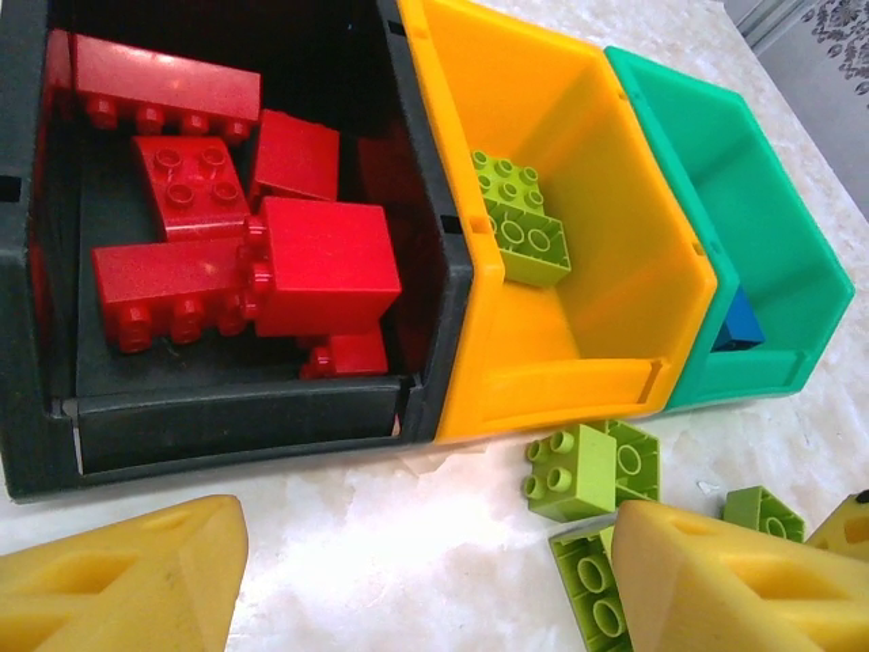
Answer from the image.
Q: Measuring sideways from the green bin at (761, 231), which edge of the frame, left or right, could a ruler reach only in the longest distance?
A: left
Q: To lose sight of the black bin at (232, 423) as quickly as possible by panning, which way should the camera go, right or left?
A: right
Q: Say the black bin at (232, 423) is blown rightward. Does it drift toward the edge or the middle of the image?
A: the middle
